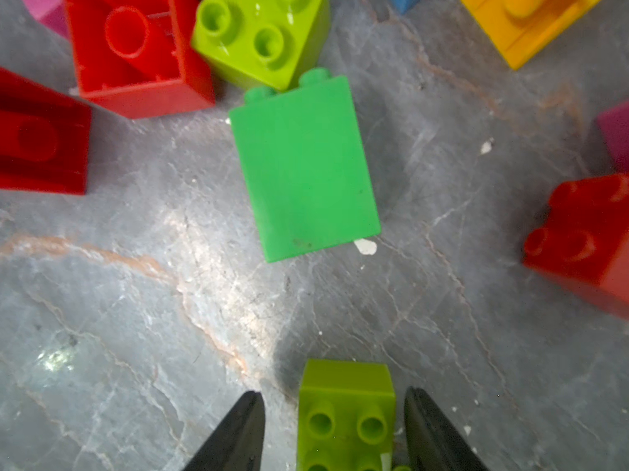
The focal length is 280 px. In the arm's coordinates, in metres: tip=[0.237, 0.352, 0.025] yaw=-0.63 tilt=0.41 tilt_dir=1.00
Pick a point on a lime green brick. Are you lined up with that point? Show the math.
Lime green brick: at (346, 423)
Where the gripper would land: (335, 403)
Gap right in the picture ≈ 0.004 m
Gap up in the picture ≈ -0.003 m
Picture right, in the arm's axes = (cos(yaw), sin(yaw)) = (cos(-0.63), sin(-0.63)) = (0.808, -0.589)
Picture up, in the arm's axes = (-sin(yaw), cos(yaw)) = (0.589, 0.808)
Move = gap right × picture right + gap up × picture up = 0.004 × (0.808, -0.589) + (-0.003) × (0.589, 0.808) = (0.001, -0.005) m
Goal = tip + move = (0.237, 0.352) + (0.001, -0.005) = (0.238, 0.347) m
Distance to move = √(0.001² + (-0.005)²) = 0.005 m
Lined up (within 0.02 m)? 0.005 < 0.02, so yes
